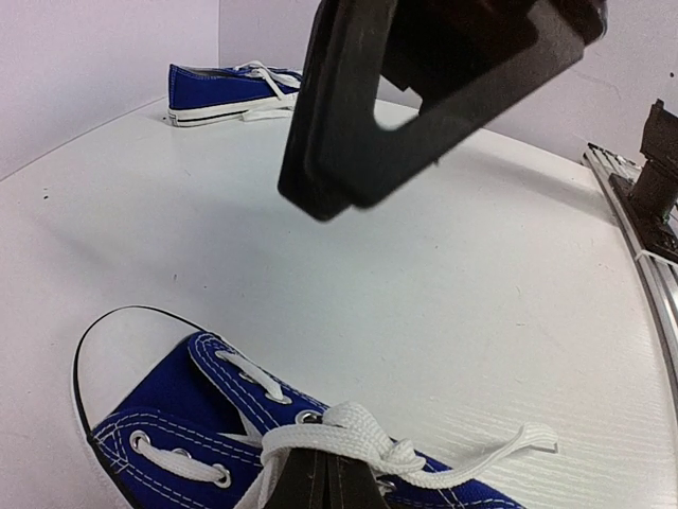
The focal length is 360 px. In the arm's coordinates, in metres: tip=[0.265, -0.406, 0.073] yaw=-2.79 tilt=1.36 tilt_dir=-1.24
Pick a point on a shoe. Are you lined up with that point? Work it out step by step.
Shoe: pixel (198, 435)
Where the gripper would land if it went straight down: (318, 489)
Error right in the image ~ -0.045 m
Error up in the image ~ 0.005 m
Image right, in the arm's axes = (cos(yaw), sin(yaw)) = (cos(-2.79), sin(-2.79)) = (-0.939, -0.344)
Image up, in the arm's axes = (-sin(yaw), cos(yaw)) = (0.344, -0.939)
Move = error right * image right + error up * image up = -0.045 * (-0.939, -0.344) + 0.005 * (0.344, -0.939) = (0.044, 0.011) m
Target = tip + move = (0.265, -0.406) + (0.044, 0.011) = (0.309, -0.395) m
Length of the move = sqrt(0.044**2 + 0.011**2) = 0.045 m
Lined up (within 0.02 m)? 0.045 >= 0.02, so no
